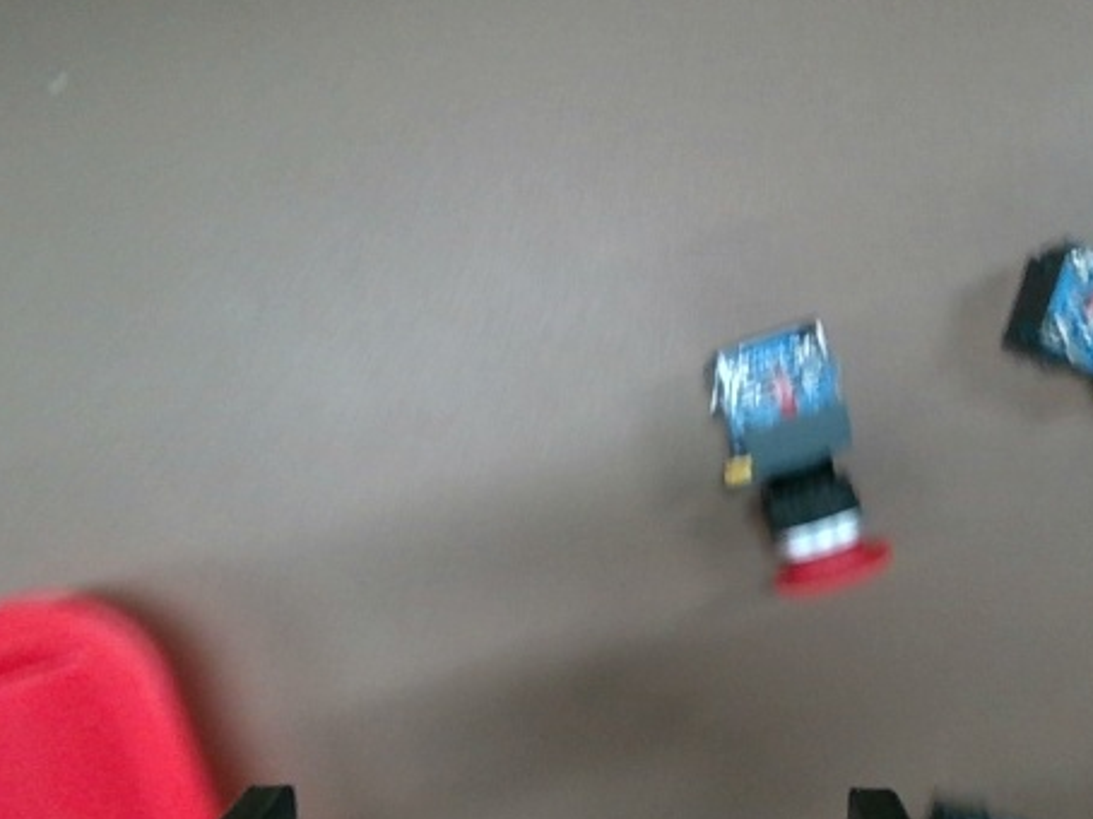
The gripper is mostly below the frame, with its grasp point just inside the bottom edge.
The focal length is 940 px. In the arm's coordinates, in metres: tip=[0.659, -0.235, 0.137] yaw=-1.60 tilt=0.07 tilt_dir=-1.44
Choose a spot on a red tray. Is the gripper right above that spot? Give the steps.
Red tray: at (1, 759)
Where the gripper would land: (572, 614)
Gap right in the image ≈ -0.179 m
Gap up in the image ≈ -0.039 m
Image right, in the arm's axes = (cos(yaw), sin(yaw)) = (cos(-1.60), sin(-1.60)) = (-0.029, -1.000)
Image up, in the arm's axes = (-sin(yaw), cos(yaw)) = (1.000, -0.029)
Move = gap right × image right + gap up × image up = -0.179 × (-0.029, -1.000) + (-0.039) × (1.000, -0.029) = (-0.034, 0.180) m
Goal = tip + move = (0.659, -0.235) + (-0.034, 0.180) = (0.625, -0.055) m
Length of the move = √((-0.034)² + 0.180²) = 0.183 m
Lined up (within 0.02 m)? 0.183 ≥ 0.02, so no
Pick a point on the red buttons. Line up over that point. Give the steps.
Red buttons: at (800, 449)
Where the gripper would land: (572, 614)
Gap right in the image ≈ 0.070 m
Gap up in the image ≈ 0.054 m
Image right, in the arm's axes = (cos(yaw), sin(yaw)) = (cos(-1.60), sin(-1.60)) = (-0.029, -1.000)
Image up, in the arm's axes = (-sin(yaw), cos(yaw)) = (1.000, -0.029)
Move = gap right × image right + gap up × image up = 0.070 × (-0.029, -1.000) + 0.054 × (1.000, -0.029) = (0.052, -0.072) m
Goal = tip + move = (0.659, -0.235) + (0.052, -0.072) = (0.711, -0.307) m
Length of the move = √(0.052² + (-0.072)²) = 0.089 m
Lined up before moving (within 0.02 m)? 0.089 ≥ 0.02, so no
